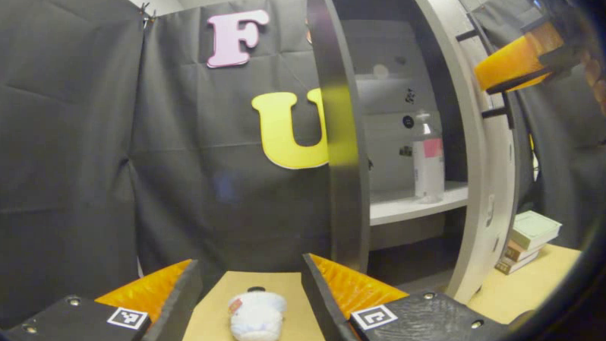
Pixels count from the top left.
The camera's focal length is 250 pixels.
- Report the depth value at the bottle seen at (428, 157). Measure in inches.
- 17.9 in
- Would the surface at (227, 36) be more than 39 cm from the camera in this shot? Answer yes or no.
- yes
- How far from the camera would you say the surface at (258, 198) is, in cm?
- 88.0 cm
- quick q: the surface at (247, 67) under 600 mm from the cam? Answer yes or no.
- no
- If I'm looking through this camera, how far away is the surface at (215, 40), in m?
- 0.887 m
